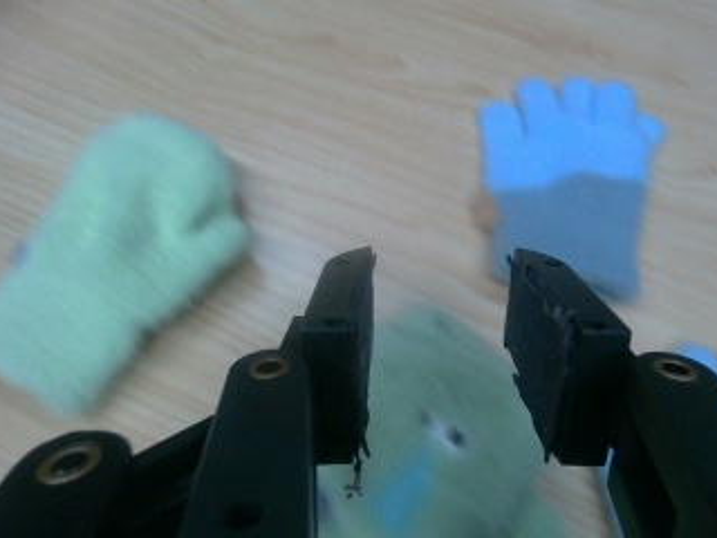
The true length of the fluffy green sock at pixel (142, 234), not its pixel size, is 107 mm.
